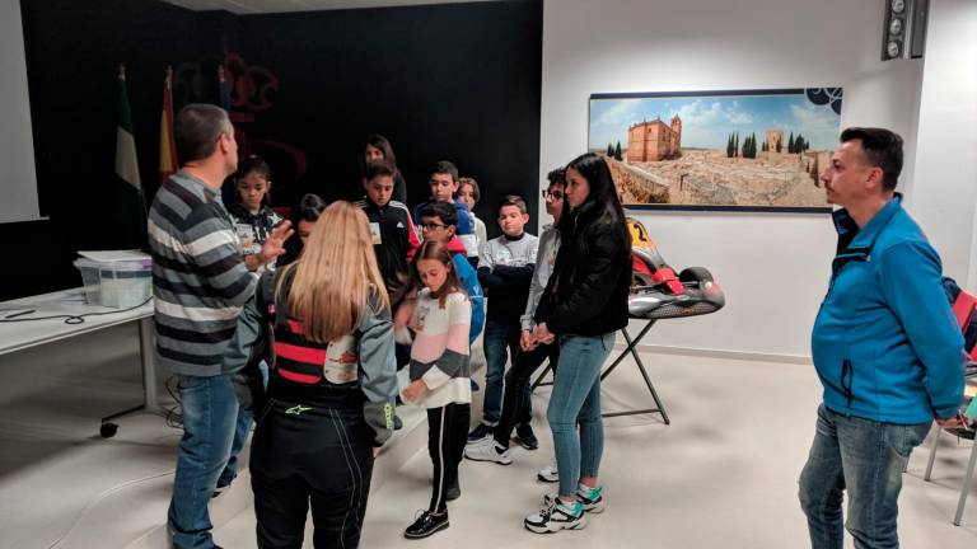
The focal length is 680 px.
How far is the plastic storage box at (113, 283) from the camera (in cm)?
312.9
